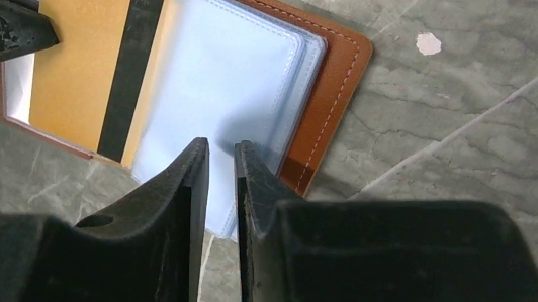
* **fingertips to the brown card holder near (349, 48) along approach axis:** 0.015 m
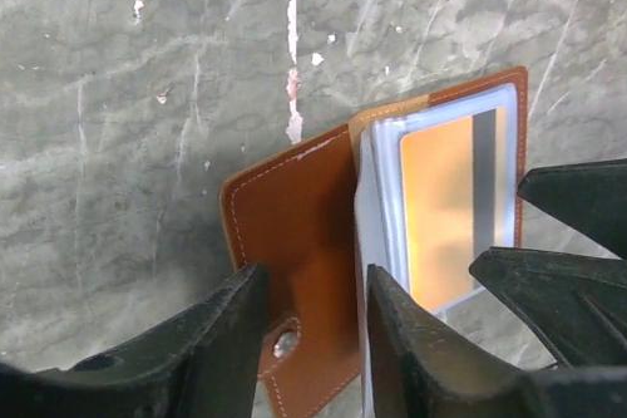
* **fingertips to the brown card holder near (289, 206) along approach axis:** 0.028 m
